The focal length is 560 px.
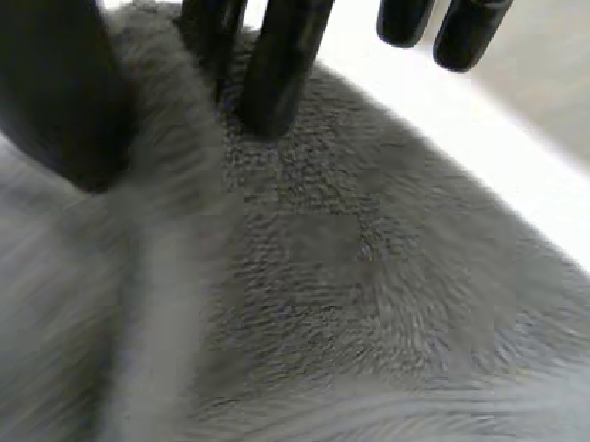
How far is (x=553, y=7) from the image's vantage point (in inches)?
30.45

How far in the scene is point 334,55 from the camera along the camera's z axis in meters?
0.676

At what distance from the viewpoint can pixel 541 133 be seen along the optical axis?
2.575 feet

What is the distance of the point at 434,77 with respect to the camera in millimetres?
784

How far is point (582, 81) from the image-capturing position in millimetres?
748

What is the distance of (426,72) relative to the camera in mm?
780

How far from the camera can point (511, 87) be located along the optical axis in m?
0.826
